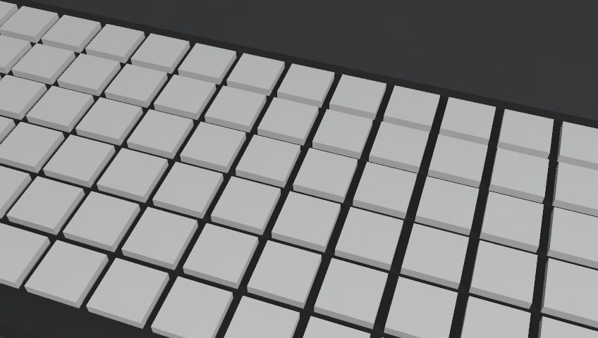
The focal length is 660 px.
[INFO] estimated depth of pixel <118, 162>: 20.7 cm.
[INFO] pixel <82, 148> camera distance: 21.1 cm.
[INFO] lens-to-pixel <588, 143> distance: 21.2 cm.
[INFO] camera-nearest of pixel <277, 332> and pixel <585, 110>: Pixel <277, 332>.
